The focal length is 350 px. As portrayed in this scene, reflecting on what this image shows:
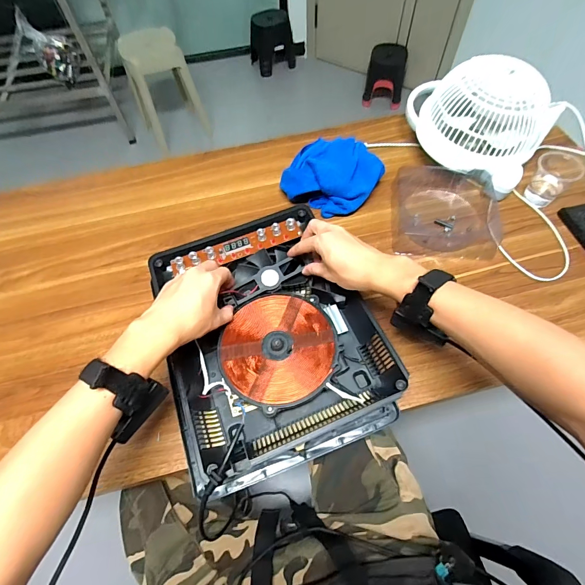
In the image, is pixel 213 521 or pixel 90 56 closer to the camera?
pixel 213 521

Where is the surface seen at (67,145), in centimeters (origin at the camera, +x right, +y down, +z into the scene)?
(-135.2, -88.1, 211.1)

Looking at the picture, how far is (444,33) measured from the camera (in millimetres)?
1918

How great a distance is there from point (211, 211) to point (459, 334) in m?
0.50

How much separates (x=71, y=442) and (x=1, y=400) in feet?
1.10

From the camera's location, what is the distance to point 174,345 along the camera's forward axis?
38.3cm

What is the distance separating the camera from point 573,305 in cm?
54.4

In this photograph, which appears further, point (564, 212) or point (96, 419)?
point (564, 212)

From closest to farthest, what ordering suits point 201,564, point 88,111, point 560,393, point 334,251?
point 560,393 → point 334,251 → point 201,564 → point 88,111

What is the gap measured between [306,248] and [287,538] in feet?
1.47

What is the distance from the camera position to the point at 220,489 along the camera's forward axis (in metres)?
0.44

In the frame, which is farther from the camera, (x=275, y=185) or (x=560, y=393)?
(x=275, y=185)

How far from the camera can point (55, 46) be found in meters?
1.64

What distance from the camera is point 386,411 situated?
46.3 centimetres

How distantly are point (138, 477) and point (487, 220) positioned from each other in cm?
68.1

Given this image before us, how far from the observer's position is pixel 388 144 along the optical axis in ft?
2.42

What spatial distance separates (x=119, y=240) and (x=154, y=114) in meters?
1.47

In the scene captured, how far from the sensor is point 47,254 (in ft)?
2.07

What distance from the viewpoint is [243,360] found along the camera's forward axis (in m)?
0.46

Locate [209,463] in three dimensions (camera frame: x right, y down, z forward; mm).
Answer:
(-95, 196, 402)

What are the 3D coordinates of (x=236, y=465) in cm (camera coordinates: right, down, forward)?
(-6.6, 20.2, 41.0)

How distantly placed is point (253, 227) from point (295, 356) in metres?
0.22

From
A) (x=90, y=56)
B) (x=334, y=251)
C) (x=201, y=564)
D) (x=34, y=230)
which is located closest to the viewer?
(x=334, y=251)
